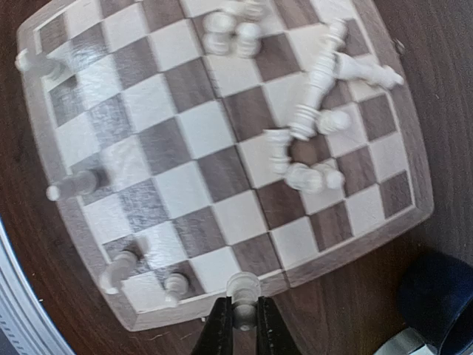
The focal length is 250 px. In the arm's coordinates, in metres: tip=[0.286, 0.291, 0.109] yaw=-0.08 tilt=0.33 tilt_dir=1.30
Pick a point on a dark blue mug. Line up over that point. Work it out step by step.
Dark blue mug: at (436, 288)
Where the gripper would land: (244, 309)
Error right in the image ~ 0.172 m
Error up in the image ~ -0.053 m, ignoring height (the point only appears above the landing spot because of the viewpoint)
Image right, in the arm's axes = (cos(yaw), sin(yaw)) = (cos(-0.08), sin(-0.08)) = (0.997, -0.080)
Image up, in the arm's axes = (-sin(yaw), cos(yaw)) = (0.080, 0.997)
Move = error right * image right + error up * image up = 0.172 * (0.997, -0.080) + (-0.053) * (0.080, 0.997) = (0.167, -0.067) m
New position = tip + move = (0.286, 0.291) + (0.167, -0.067) = (0.453, 0.224) m
Distance to move = sqrt(0.167**2 + (-0.067)**2) = 0.180 m
Lined up before the move (within 0.02 m)? 0.180 >= 0.02, so no
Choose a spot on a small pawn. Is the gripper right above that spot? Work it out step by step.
Small pawn: at (83, 183)
Where the gripper would land: (244, 309)
Error right in the image ~ -0.098 m
Error up in the image ~ 0.046 m
Image right, in the arm's axes = (cos(yaw), sin(yaw)) = (cos(-0.08), sin(-0.08)) = (0.997, -0.080)
Image up, in the arm's axes = (-sin(yaw), cos(yaw)) = (0.080, 0.997)
Move = error right * image right + error up * image up = -0.098 * (0.997, -0.080) + 0.046 * (0.080, 0.997) = (-0.094, 0.054) m
New position = tip + move = (0.286, 0.291) + (-0.094, 0.054) = (0.192, 0.345) m
Distance to move = sqrt((-0.094)**2 + 0.054**2) = 0.108 m
Lined up (within 0.02 m)? 0.108 >= 0.02, so no
